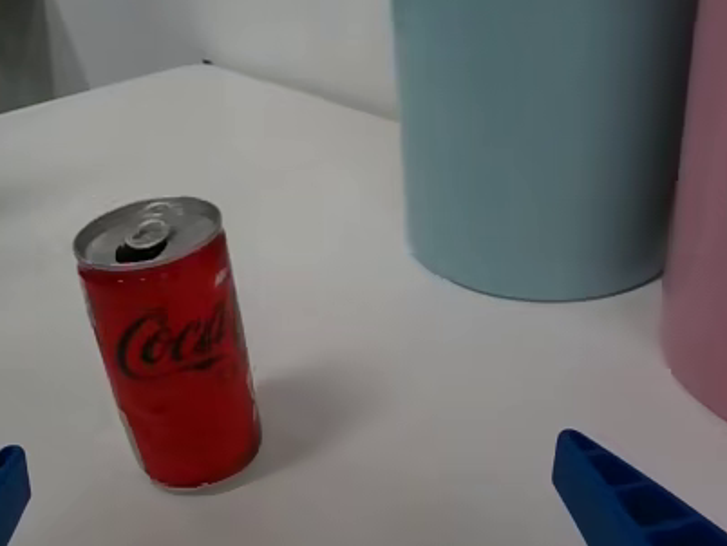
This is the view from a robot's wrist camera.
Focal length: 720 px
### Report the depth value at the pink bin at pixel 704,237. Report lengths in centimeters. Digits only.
26.5

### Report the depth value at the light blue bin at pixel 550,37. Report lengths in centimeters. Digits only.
29.5

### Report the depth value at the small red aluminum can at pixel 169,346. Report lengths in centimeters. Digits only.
23.9

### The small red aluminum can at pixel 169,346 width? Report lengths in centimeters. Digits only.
5.1

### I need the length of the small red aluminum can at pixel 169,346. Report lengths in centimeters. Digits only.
11.1

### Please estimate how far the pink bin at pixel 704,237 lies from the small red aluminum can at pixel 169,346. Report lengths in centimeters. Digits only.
20.1

